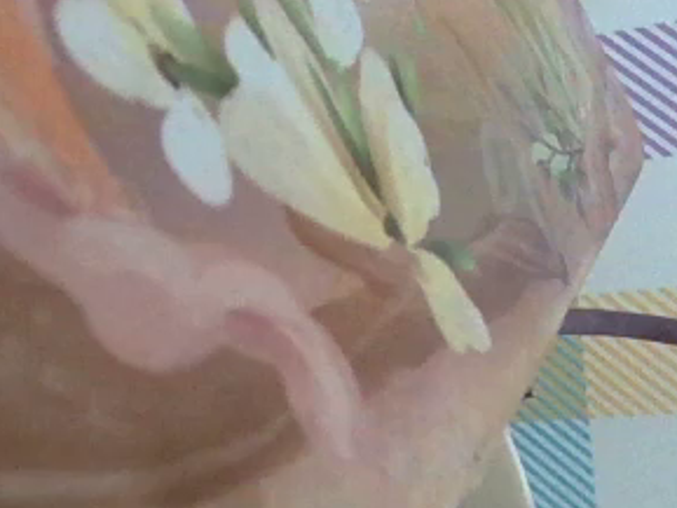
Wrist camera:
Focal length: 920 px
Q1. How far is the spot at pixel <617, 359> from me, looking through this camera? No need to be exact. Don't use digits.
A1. twenty-six inches

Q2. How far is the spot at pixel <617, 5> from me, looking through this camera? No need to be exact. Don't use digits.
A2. twenty-six inches

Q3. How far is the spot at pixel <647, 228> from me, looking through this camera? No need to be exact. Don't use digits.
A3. twenty-six inches

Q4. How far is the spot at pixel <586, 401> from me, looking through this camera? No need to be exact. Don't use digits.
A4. twenty-six inches

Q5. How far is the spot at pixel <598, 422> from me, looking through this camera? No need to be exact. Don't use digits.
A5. twenty-six inches

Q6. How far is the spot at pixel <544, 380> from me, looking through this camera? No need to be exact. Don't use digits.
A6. twenty-seven inches

